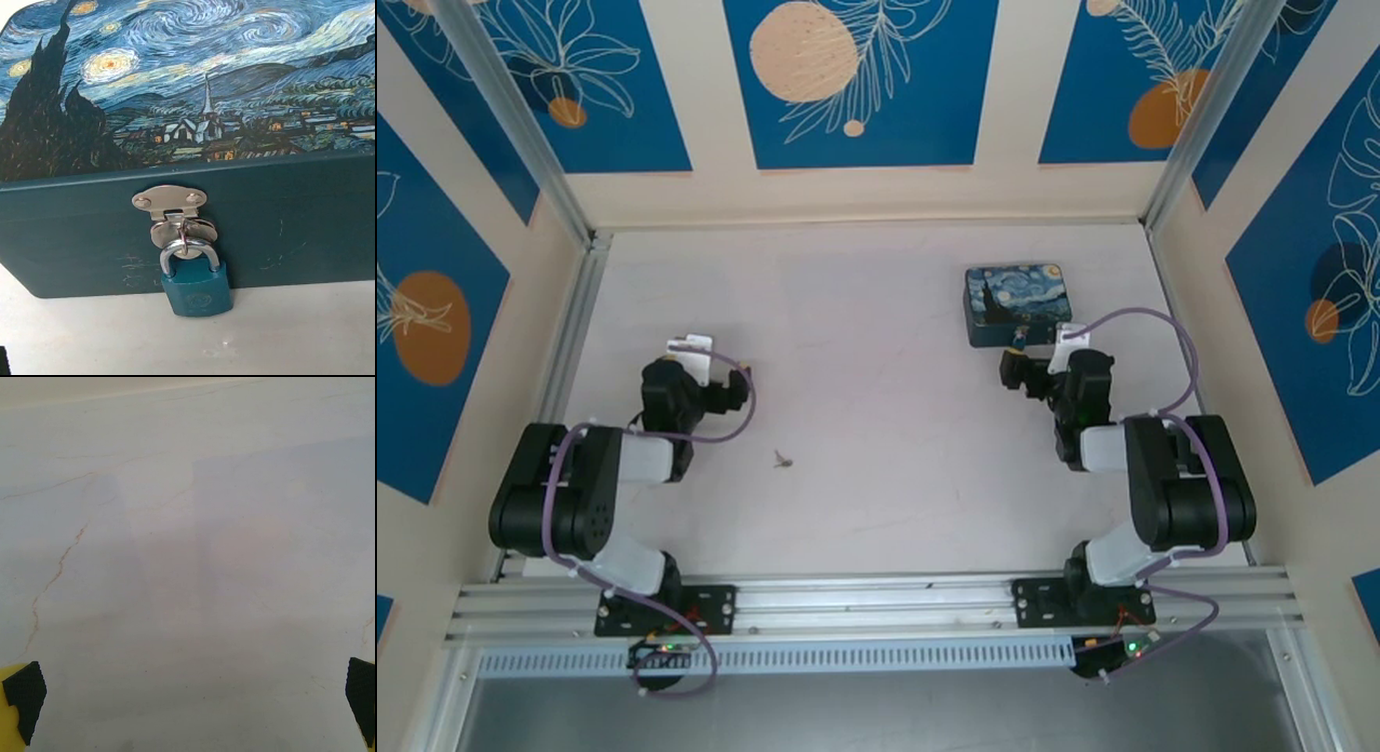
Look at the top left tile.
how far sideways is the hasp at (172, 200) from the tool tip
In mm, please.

13 millimetres left

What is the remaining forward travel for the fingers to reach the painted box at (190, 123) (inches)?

2.5 inches

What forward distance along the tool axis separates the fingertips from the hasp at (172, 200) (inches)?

1.9 inches

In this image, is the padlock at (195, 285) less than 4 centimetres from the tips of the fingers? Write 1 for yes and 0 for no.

0

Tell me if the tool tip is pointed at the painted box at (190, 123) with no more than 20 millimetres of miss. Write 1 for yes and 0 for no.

0

